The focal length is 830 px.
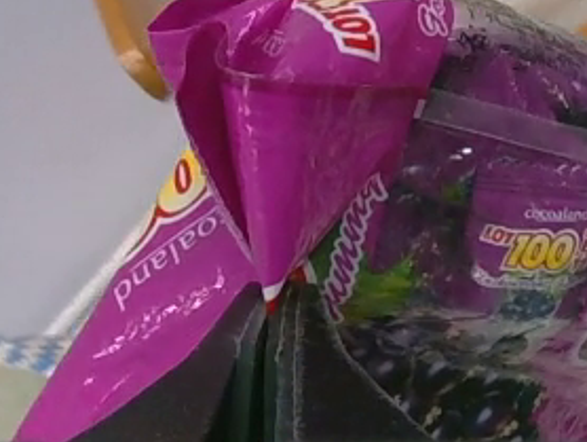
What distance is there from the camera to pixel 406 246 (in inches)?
6.10

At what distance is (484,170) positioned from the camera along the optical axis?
0.153 m

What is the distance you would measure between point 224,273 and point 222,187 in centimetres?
1.9

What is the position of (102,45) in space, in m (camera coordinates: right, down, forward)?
(-0.138, -0.127, 0.598)

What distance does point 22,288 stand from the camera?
0.712 m

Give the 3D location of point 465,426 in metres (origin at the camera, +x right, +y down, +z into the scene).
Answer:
(0.037, 0.043, 0.176)

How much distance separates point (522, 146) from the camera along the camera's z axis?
0.501 feet

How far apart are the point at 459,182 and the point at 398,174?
0.012m

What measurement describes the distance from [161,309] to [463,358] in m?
0.065

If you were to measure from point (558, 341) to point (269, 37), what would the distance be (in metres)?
0.094

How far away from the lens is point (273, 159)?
0.122m

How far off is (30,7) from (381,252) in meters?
0.458

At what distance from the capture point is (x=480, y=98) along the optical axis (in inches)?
5.88

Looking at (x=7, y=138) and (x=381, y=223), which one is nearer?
(x=381, y=223)

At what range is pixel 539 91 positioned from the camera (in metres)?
0.154

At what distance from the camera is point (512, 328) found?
0.169 meters

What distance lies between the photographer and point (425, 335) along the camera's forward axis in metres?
0.164

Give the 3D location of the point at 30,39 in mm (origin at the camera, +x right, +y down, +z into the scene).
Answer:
(-177, -123, 559)

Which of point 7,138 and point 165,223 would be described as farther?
point 7,138

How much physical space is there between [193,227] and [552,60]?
0.076 meters
